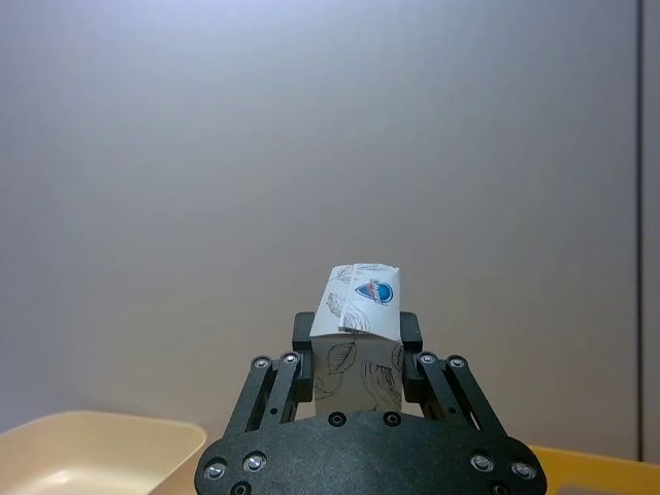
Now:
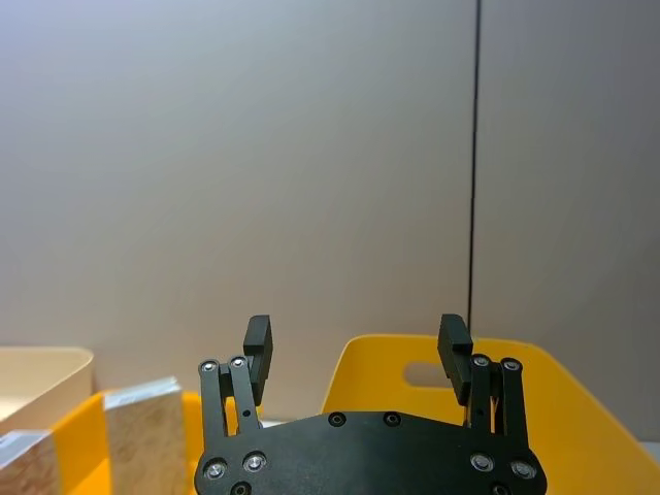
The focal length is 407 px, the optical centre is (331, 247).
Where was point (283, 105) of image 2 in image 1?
[416, 181]
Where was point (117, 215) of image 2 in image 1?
[242, 288]
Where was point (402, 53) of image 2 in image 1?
[552, 124]
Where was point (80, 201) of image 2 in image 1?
[209, 274]
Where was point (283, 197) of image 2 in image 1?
[414, 277]
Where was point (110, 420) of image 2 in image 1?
out of view
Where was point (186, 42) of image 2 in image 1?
[319, 122]
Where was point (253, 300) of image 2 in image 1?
hidden
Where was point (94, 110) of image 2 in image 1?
[228, 188]
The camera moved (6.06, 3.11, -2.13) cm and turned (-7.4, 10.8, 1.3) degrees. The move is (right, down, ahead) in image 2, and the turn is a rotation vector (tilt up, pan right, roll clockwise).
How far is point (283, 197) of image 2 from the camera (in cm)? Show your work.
Same point in image 1: (414, 277)
Lens distortion: small
With the camera's turn undone = (414, 277) rotated by (7.4, -10.8, -1.3) degrees = (336, 223)
Disparity in x = 336 − 283 = 53 px
Pixels from centre = 336 − 331 = 5 px
Depth = (focal length × move right − pixels from centre × move ahead) / disparity = (407 × 6.06 − 5 × (-2.13)) / 53 = (2466.42 − (-10.65)) / 53 = 2477.07 / 53 = 46.7 cm
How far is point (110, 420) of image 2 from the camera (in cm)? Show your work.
Same point in image 1: out of view, so can't triangulate
Depth ≈ 32.8 cm
